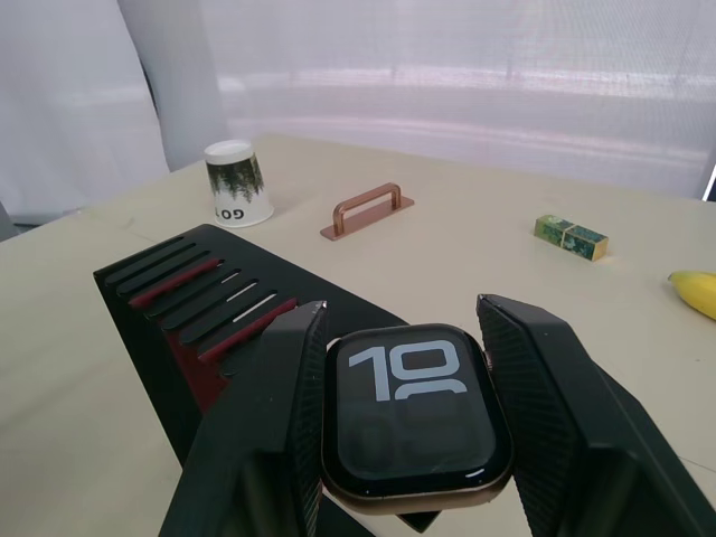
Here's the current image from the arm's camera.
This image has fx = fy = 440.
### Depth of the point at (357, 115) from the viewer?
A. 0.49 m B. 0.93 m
B

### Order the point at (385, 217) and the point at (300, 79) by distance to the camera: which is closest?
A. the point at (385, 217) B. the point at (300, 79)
A

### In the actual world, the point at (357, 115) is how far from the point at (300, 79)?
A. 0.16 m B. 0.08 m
A

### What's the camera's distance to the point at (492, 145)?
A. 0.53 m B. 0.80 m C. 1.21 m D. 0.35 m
B

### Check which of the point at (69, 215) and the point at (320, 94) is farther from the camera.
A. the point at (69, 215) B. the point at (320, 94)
B

